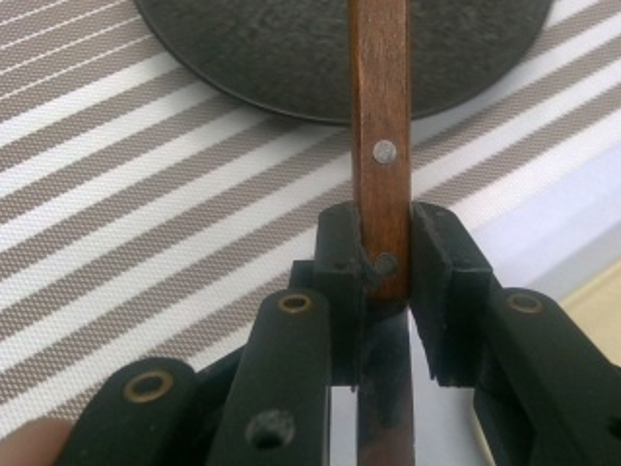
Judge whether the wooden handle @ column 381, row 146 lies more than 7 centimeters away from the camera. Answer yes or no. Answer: Yes
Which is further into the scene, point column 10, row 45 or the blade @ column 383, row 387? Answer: point column 10, row 45
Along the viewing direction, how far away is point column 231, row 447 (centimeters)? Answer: 4.8
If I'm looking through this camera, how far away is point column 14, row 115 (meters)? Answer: 0.201
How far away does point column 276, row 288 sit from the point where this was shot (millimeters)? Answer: 179
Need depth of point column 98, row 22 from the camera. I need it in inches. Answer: 8.4
